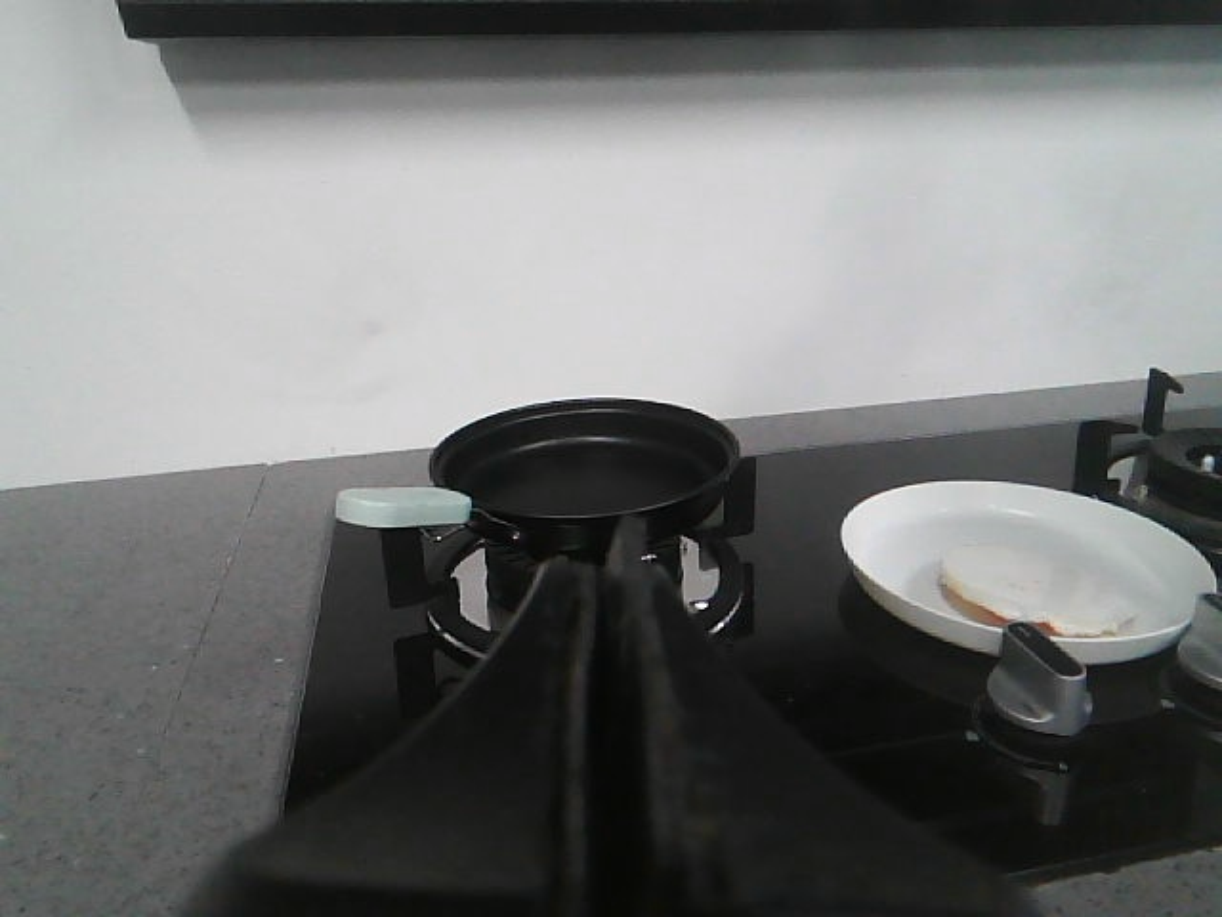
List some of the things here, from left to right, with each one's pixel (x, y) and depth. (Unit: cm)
1. black gas stove: [405, 618], 51.2 cm
2. black frying pan: [548, 478], 55.1 cm
3. white plate: [896, 541], 56.4 cm
4. flat round bread: [1012, 585], 47.1 cm

